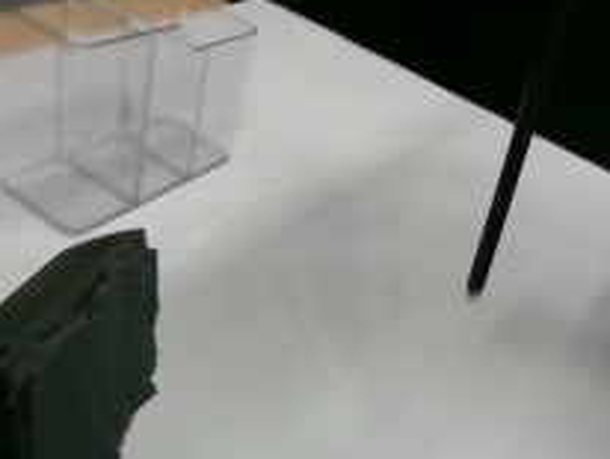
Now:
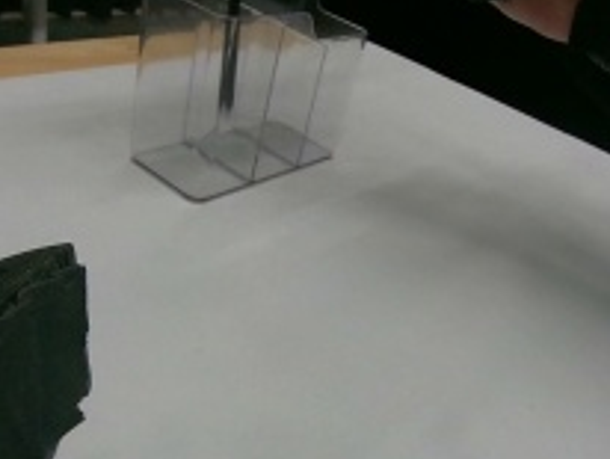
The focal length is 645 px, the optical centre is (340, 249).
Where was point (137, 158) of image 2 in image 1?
[6, 183]
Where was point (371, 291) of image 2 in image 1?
[267, 325]
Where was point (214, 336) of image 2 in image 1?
hidden
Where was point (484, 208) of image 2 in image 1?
[391, 206]
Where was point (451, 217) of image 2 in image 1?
[356, 221]
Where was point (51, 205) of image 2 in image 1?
out of view
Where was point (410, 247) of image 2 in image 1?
[310, 264]
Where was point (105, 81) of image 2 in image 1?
out of view
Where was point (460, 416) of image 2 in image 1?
out of view
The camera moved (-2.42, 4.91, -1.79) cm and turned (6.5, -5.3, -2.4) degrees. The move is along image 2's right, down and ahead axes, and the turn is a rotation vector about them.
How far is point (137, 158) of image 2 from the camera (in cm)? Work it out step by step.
In image 1: (6, 183)
Lens distortion: small
Corrected for the turn = (6, 183) rotated by (-6.5, 5.3, 2.4) degrees = (82, 246)
Shift in y = 246 − 158 = 88 px
Pixels from centre = 246 − 249 = -3 px
Depth = (focal length × move down − pixels from centre × move ahead) ÷ shift = (645 × 4.91 − (-3) × (-1.79)) ÷ 88 = (3166.95 − 5.37) ÷ 88 = 3161.58 ÷ 88 = 35.9 cm
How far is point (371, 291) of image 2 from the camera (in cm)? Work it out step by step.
In image 1: (267, 325)
Lens distortion: small
Corrected for the turn = (267, 325) rotated by (-6.5, 5.3, 2.4) degrees = (321, 398)
Shift in y = 398 − 291 = 107 px
Pixels from centre = 398 − 249 = 149 px
Depth = (focal length × move down − pixels from centre × move ahead) ÷ shift = (645 × 4.91 − 149 × (-1.79)) ÷ 107 = (3166.95 − (-266.71)) ÷ 107 = 3433.66 ÷ 107 = 32.1 cm
